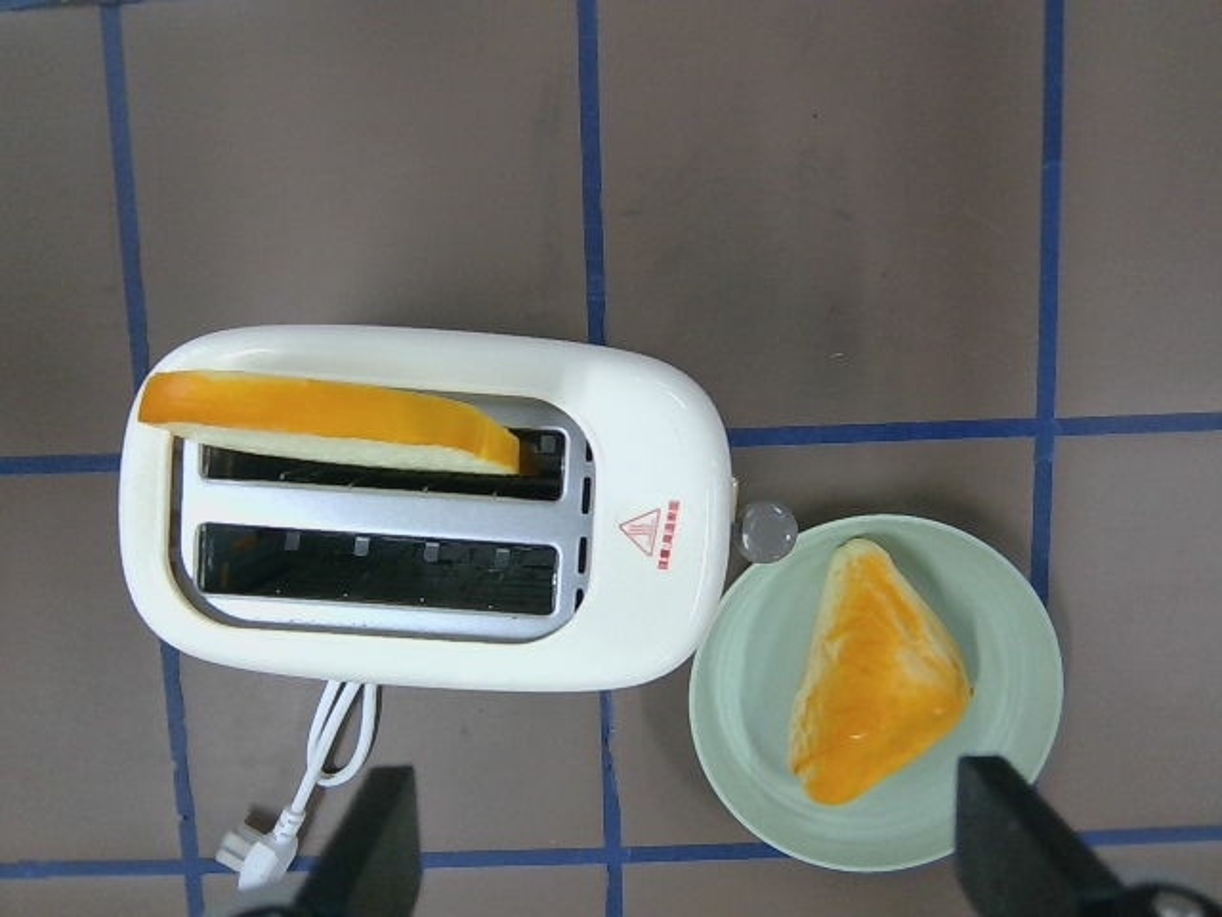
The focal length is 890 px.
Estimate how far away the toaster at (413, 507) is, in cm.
32.2
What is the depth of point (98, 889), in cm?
52.0
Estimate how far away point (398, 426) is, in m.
0.246
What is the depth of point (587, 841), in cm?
51.2
